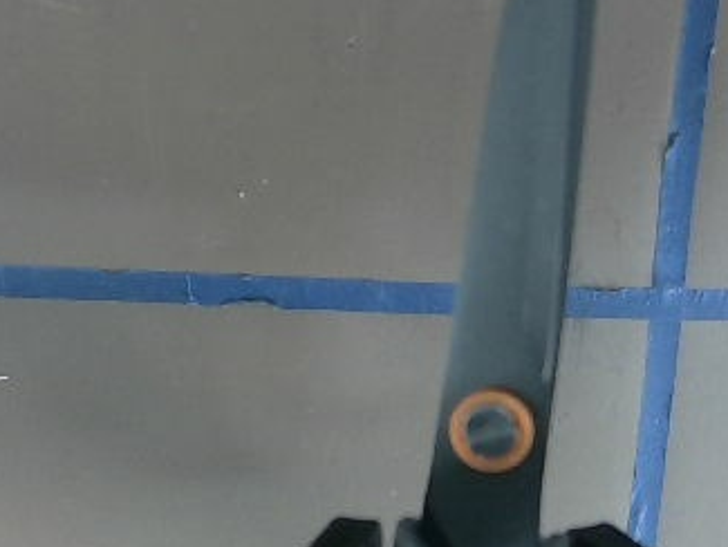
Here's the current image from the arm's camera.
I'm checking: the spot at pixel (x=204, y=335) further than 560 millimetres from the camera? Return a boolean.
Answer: false
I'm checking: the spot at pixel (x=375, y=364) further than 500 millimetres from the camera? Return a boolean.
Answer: false
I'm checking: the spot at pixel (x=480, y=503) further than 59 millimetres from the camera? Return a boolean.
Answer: true
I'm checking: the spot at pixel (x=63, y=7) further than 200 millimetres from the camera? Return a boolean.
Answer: true
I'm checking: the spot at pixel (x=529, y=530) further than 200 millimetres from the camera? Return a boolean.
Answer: false
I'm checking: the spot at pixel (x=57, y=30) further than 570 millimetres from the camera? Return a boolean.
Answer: false
